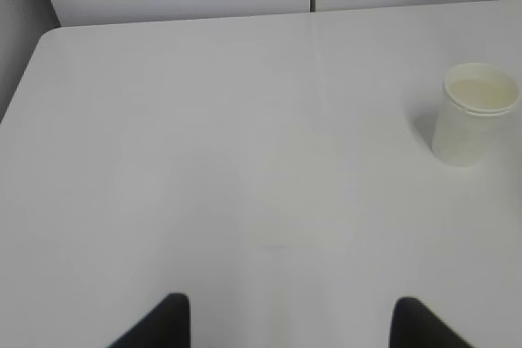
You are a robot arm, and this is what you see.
The cup at (475, 112) is located 34.7 centimetres from the end effector's fingertips.
